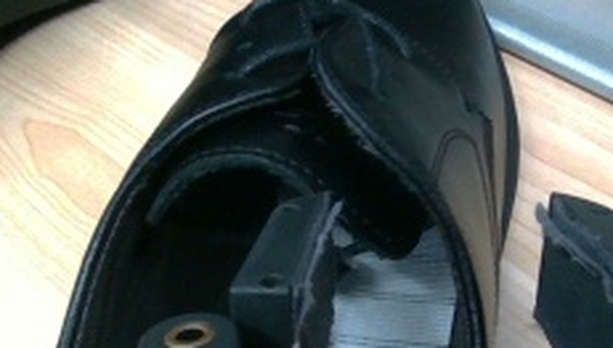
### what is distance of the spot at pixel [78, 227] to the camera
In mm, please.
232 millimetres

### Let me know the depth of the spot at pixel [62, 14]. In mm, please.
307 millimetres

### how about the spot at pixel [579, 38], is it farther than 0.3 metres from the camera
no

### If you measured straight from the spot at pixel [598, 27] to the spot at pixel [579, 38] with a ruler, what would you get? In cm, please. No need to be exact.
1 centimetre

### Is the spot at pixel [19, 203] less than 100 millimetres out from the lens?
no

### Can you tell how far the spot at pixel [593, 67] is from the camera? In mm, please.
228 millimetres

